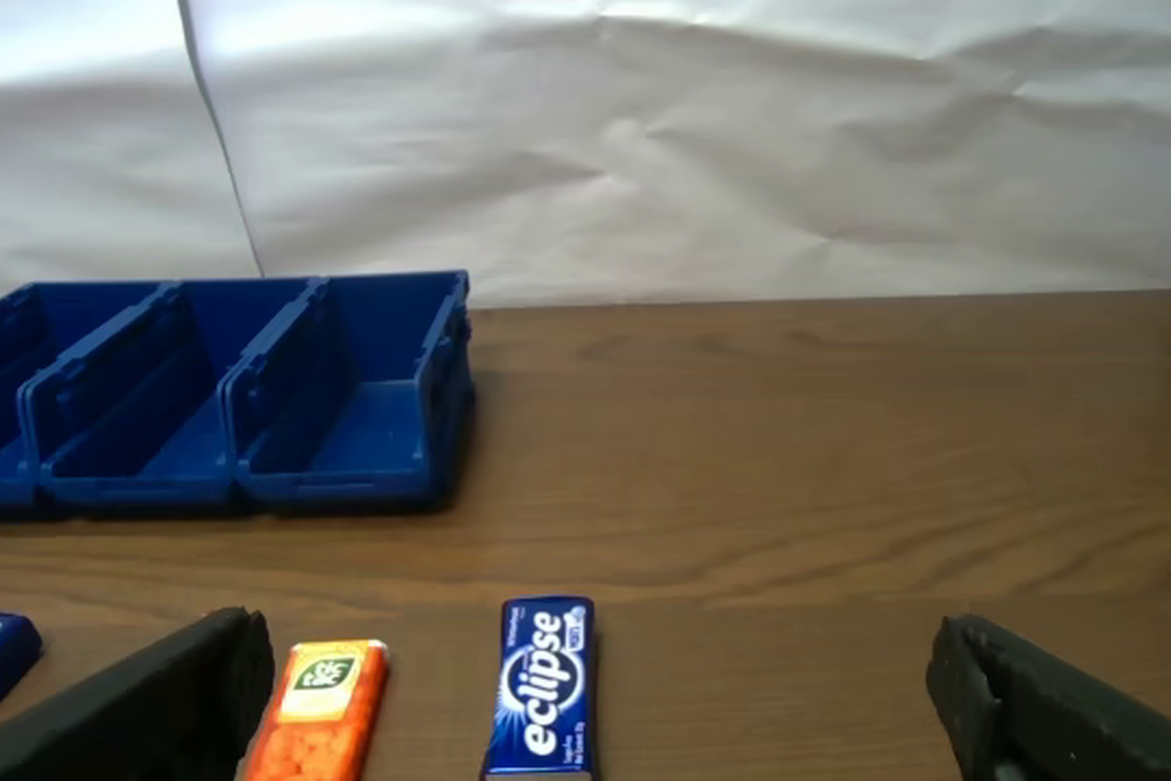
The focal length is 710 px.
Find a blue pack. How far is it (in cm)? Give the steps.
Pixel: (541, 727)
Endpoints: (497, 688), (593, 688)
Span in the image = 593 − 497 = 96 px
True span ≈ 3.5 cm
Distance = focal length × true span ÷ span in the image = 710 × 3.5 ÷ 96 = 25.9 cm
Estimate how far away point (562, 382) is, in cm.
49.9
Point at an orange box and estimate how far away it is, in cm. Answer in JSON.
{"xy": [319, 717], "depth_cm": 25.9}
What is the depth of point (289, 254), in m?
0.58
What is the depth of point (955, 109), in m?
0.53
